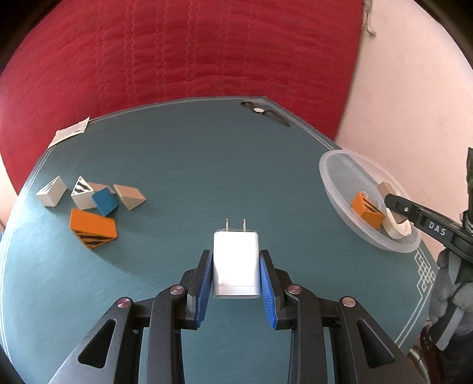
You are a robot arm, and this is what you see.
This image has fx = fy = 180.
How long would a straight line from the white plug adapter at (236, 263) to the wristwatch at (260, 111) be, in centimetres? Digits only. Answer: 45.8
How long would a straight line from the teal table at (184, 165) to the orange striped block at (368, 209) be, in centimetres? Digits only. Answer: 27.6
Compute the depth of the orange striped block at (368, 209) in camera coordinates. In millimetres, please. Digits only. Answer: 203
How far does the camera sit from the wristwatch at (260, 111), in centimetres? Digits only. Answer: 45.1
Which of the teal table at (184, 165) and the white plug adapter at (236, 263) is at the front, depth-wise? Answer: white plug adapter
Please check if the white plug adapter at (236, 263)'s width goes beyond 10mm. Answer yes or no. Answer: Yes.
